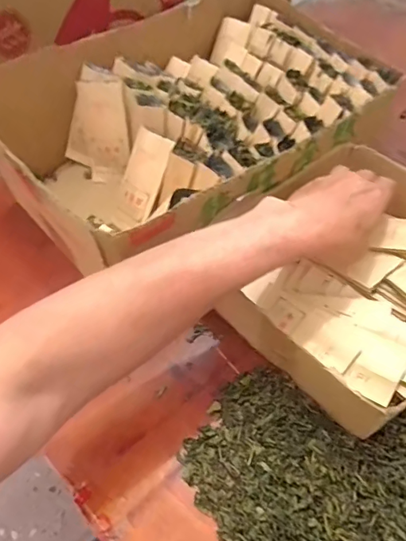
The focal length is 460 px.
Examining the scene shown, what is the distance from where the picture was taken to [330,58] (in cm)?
52.4

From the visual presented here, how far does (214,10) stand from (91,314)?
1.531 ft

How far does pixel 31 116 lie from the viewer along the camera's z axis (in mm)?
520

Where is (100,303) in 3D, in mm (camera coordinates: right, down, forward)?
(-62, 20, 276)

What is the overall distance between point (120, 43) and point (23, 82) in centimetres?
11.5

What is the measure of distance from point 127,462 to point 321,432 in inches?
6.65

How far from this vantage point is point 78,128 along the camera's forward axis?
0.54m

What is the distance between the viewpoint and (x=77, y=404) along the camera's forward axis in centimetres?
28.7

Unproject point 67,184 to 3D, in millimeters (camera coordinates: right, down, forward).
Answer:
(-163, -102, 560)

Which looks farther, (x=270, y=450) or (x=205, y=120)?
(x=205, y=120)

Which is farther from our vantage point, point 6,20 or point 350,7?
point 350,7

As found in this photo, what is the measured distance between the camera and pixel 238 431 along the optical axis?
0.39 m

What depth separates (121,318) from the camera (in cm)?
28.0

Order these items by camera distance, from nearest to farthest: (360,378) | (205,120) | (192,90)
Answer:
(360,378)
(205,120)
(192,90)

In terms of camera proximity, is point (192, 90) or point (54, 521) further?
point (54, 521)

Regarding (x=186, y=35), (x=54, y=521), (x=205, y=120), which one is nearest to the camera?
(x=205, y=120)

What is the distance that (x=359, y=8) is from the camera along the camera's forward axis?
77.3 cm

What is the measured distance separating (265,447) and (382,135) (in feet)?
1.41

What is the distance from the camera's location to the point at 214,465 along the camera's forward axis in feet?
1.22

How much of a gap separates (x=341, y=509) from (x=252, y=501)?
7.0cm

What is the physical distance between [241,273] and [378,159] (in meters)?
0.25

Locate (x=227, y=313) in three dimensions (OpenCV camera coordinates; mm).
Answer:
(22, 38, 392)

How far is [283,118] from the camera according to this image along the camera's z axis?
18.86 inches
